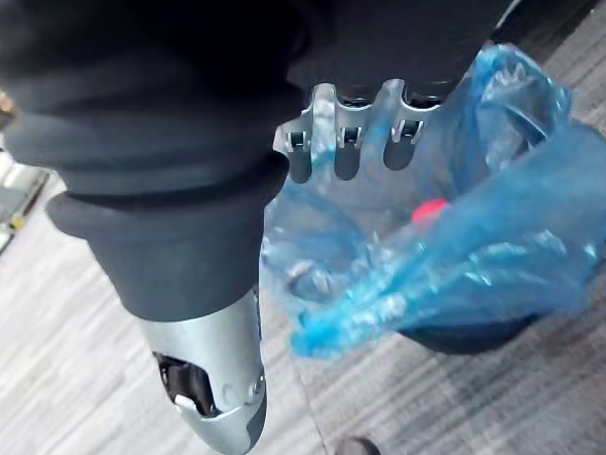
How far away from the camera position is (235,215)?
6.4 centimetres

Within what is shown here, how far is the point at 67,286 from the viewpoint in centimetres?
130.6

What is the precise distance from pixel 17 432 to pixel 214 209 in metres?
1.392

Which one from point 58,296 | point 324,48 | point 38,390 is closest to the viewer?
point 324,48

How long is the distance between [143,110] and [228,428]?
9.0 centimetres

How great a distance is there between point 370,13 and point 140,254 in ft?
0.204

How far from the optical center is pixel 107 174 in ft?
0.174

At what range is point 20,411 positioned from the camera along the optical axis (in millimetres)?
982

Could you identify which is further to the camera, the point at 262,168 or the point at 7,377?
the point at 7,377

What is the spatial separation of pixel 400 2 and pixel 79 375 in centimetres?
116.4

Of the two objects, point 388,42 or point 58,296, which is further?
point 58,296

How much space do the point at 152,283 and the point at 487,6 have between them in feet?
0.290

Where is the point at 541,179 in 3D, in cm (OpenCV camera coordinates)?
(8.6, -1.7, 11.3)

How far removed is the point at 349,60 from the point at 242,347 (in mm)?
78

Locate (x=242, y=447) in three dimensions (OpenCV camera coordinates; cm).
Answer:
(-2.0, 7.4, 10.2)

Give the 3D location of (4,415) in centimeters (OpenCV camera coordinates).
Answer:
(-105.4, 66.4, 104.2)

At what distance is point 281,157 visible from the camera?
7.1 centimetres

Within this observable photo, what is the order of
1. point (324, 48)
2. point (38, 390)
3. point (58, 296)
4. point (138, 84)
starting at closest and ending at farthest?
point (138, 84) < point (324, 48) < point (38, 390) < point (58, 296)

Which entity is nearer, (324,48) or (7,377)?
(324,48)

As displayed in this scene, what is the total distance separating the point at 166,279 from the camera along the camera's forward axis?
6.7cm

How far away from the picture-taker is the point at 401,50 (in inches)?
2.68

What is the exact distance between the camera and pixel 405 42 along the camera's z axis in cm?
6.5

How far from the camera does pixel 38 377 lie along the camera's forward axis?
102.2cm
